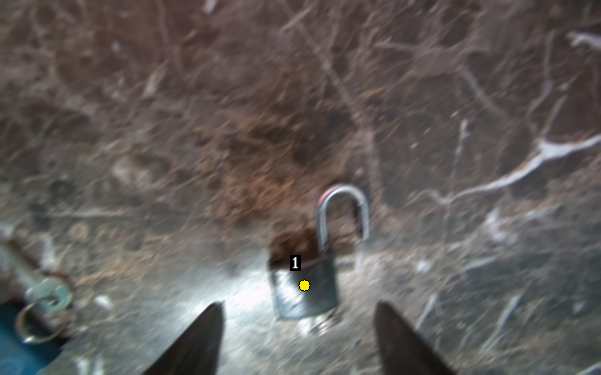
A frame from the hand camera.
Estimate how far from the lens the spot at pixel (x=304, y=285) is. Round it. 0.10 metres
